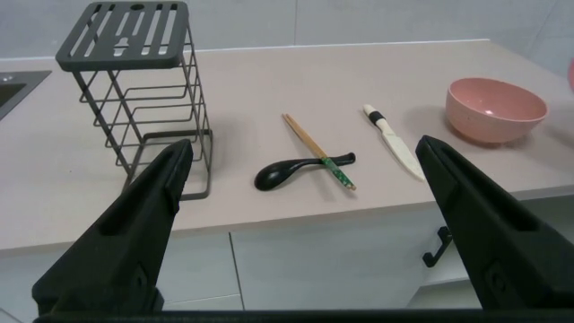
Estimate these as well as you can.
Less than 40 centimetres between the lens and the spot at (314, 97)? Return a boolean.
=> False
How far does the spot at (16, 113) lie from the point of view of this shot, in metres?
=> Approx. 0.57 metres
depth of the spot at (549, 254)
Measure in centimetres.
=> Approx. 7 centimetres
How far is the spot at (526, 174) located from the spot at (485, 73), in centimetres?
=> Approx. 40 centimetres
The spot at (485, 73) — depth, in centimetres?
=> Approx. 74 centimetres
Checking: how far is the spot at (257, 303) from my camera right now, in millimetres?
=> Approx. 582 millimetres
